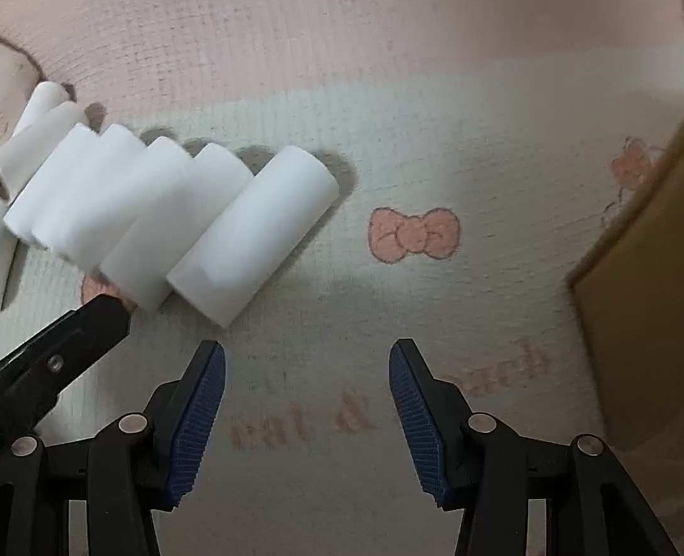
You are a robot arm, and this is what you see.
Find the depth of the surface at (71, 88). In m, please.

It's about 0.277 m away.

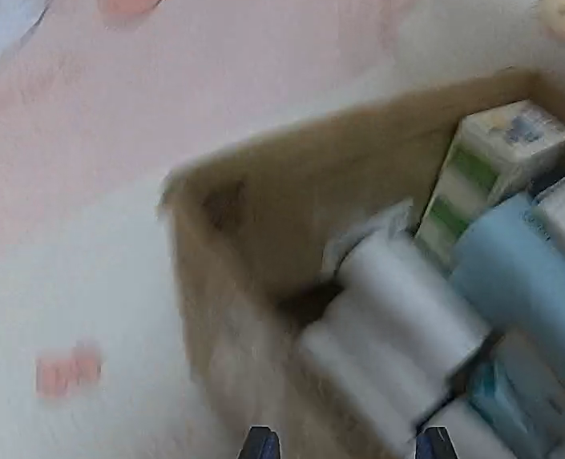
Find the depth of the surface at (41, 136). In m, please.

It's about 0.416 m away.

